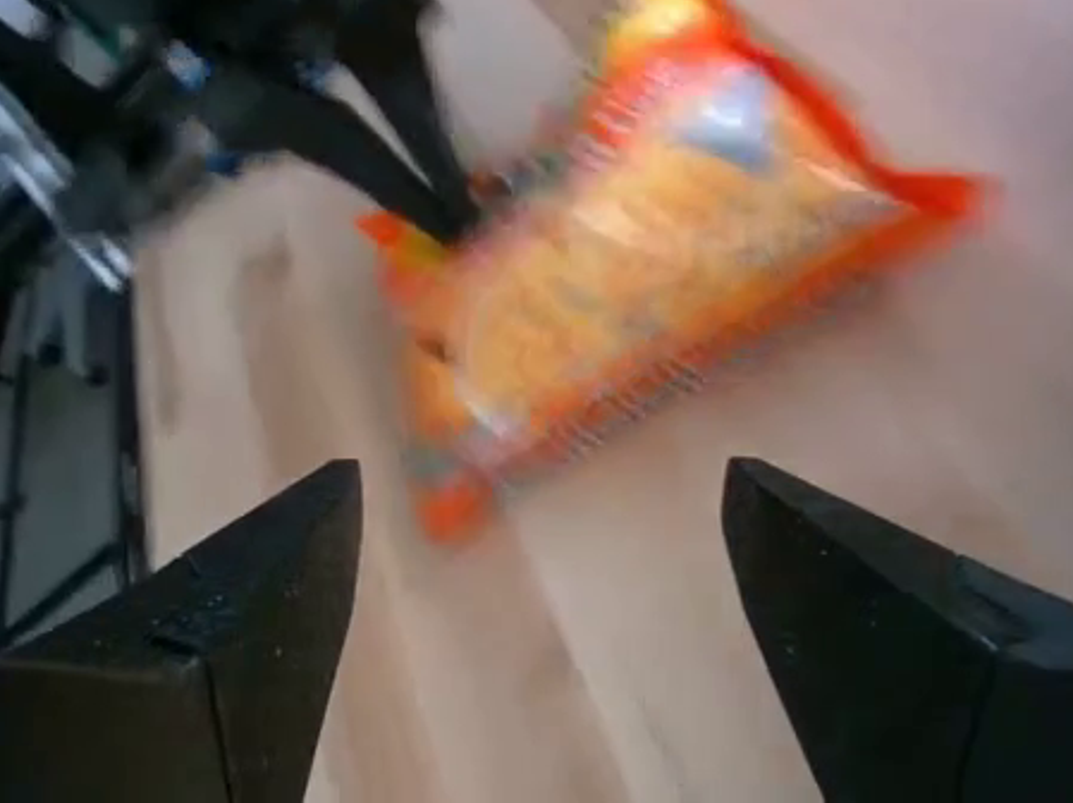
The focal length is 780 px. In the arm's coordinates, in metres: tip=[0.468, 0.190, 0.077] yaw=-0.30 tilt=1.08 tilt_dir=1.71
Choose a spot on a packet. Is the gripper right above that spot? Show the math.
Packet: pixel (672, 209)
Where the gripper would land: (764, 609)
Gap right in the picture ≈ 0.006 m, ignoring height (the point only appears left of the landing spot because of the viewpoint)
Gap up in the picture ≈ 0.081 m
Picture right, in the arm's axes = (cos(yaw), sin(yaw)) = (cos(-0.30), sin(-0.30)) = (0.955, -0.296)
Picture up, in the arm's axes = (-sin(yaw), cos(yaw)) = (0.296, 0.955)
Move = gap right · picture right + gap up · picture up = 0.006 · (0.955, -0.296) + 0.081 · (0.296, 0.955) = (0.030, 0.076) m
New position = tip + move = (0.468, 0.190) + (0.030, 0.076) = (0.498, 0.266) m
Distance to move = √(0.030² + 0.076²) = 0.082 m
Lined up (within 0.02 m)? 0.082 ≥ 0.02, so no
